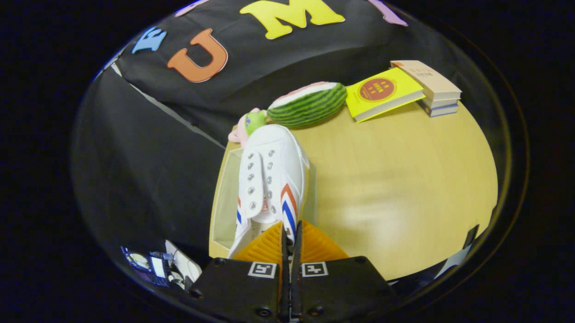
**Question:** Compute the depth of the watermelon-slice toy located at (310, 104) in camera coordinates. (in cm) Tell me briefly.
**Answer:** Measured from the camera, the watermelon-slice toy located at (310, 104) is 41.5cm away.

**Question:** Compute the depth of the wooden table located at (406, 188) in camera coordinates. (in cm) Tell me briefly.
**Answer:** The wooden table located at (406, 188) appears at a camera distance of 26.5cm.

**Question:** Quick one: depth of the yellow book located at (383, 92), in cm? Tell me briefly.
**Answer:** The yellow book located at (383, 92) has a depth from the camera of 35.0cm.

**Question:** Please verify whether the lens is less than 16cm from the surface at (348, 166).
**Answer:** no

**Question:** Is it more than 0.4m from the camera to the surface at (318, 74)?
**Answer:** yes

